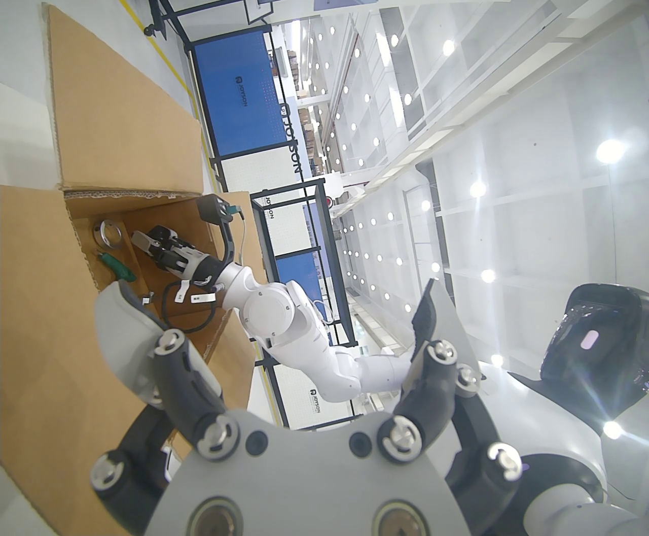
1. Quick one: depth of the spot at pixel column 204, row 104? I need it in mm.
2934 mm
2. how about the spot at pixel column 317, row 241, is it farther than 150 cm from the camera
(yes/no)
yes
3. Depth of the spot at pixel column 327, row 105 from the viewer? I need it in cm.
559.8 cm
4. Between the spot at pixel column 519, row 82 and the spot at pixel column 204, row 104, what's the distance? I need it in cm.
439.7 cm
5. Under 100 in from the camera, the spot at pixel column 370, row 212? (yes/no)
no
